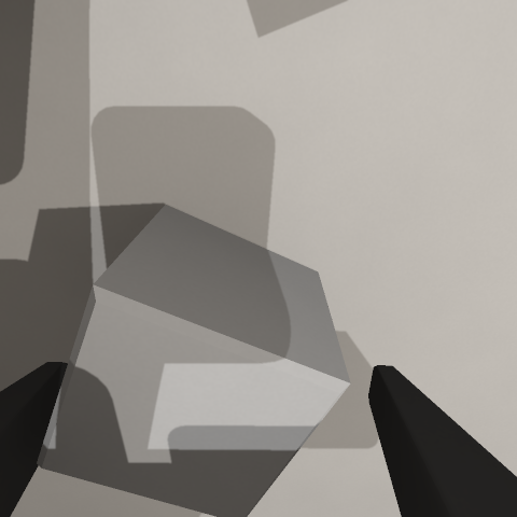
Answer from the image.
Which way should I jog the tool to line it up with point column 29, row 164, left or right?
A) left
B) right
A
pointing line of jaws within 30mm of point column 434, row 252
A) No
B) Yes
A
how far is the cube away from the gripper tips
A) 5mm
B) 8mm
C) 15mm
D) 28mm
D
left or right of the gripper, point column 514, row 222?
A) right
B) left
A
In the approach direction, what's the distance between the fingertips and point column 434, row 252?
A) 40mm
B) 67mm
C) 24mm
C
